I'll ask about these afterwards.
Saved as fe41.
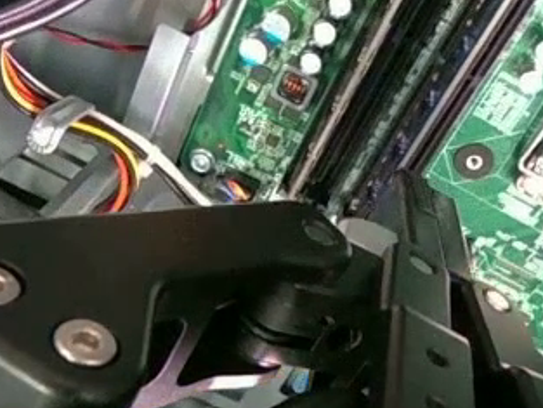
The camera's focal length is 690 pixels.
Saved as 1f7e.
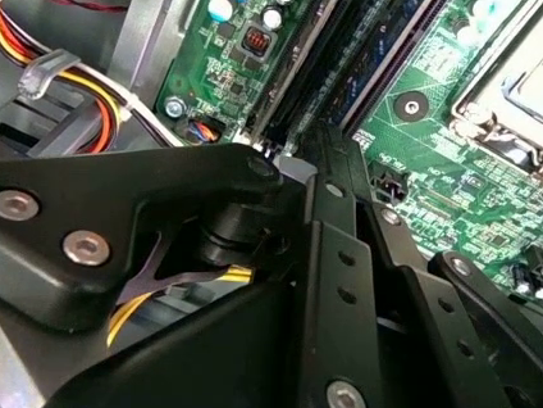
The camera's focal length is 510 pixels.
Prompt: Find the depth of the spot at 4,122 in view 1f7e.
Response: About 8.2 in

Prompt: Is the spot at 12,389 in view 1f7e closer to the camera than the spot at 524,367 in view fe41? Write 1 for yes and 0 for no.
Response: 1

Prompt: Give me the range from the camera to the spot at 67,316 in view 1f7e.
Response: About 2.9 in

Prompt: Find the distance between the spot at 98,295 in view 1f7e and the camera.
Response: About 2.8 in

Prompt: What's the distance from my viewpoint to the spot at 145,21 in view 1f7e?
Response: About 6.9 in

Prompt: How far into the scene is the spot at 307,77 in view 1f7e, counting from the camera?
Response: About 6.5 in

